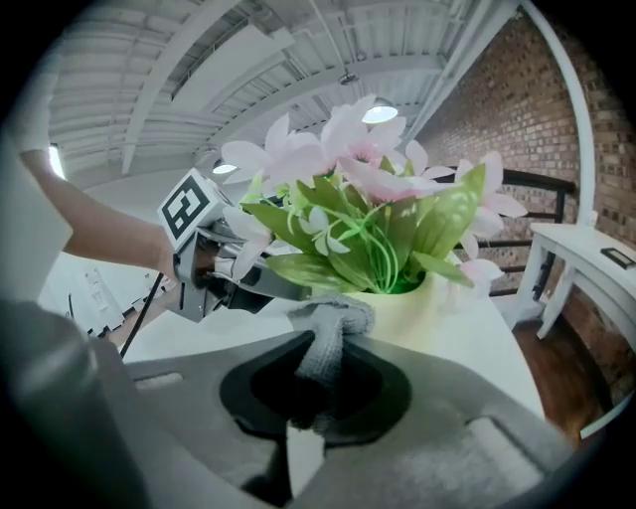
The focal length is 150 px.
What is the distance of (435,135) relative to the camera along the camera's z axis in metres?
2.311

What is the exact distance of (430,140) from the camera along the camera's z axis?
263.3cm

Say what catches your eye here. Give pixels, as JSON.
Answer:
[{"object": "flower pot", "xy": [405, 314]}, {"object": "grey cloth", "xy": [334, 333]}]

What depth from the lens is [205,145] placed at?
266.4cm

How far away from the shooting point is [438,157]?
248.2cm

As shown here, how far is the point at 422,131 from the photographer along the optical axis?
2927 mm
